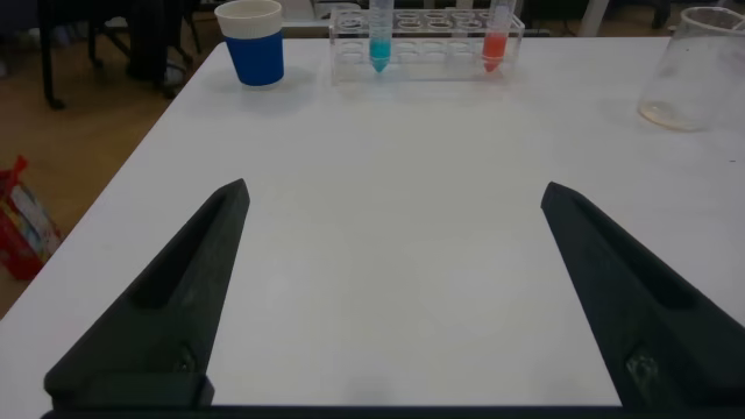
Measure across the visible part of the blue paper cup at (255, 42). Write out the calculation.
True size ~ 6.4 cm
Edges: (227, 44), (282, 42)
Size in pixels = sqrt((282 - 227)**2 + (44 - 42)**2) = 55 px
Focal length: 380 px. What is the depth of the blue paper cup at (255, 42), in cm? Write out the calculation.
Distance from the camera = focal length * true size / size in pixels = 380 * 6.4 / 55 = 44.2 cm
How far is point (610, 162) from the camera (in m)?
0.370
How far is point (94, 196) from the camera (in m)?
1.427
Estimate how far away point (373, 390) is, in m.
0.216
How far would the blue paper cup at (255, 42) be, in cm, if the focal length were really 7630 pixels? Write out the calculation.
Distance from the camera = focal length * true size / size in pixels = 7630 * 6.4 / 55 = 887.9 cm
